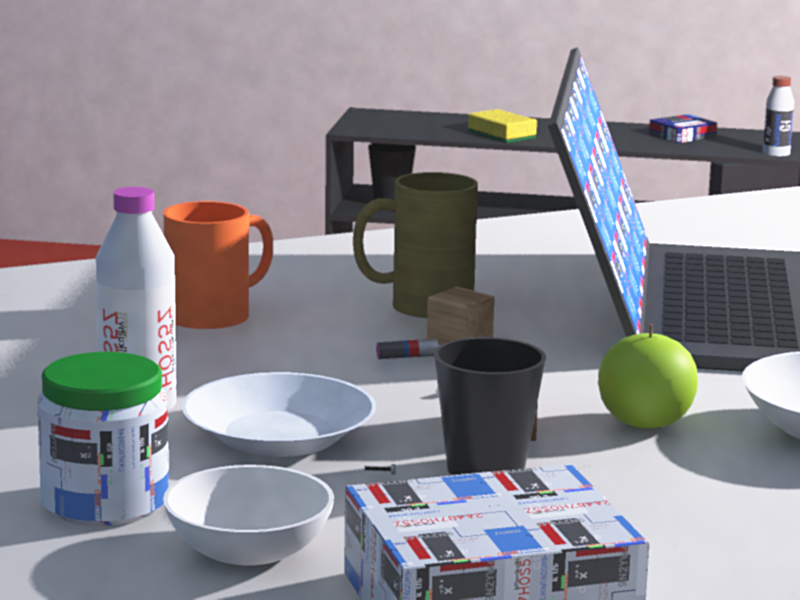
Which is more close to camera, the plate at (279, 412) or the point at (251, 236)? The plate at (279, 412) is closer.
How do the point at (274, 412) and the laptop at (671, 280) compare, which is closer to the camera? the point at (274, 412)
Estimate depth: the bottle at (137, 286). The bottle at (137, 286) sits about 153 centimeters away.
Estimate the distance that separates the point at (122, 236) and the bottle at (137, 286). Around 4 centimeters, point to point.
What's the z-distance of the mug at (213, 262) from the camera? The mug at (213, 262) sits about 174 centimeters away.
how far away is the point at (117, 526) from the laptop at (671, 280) ~69 centimeters
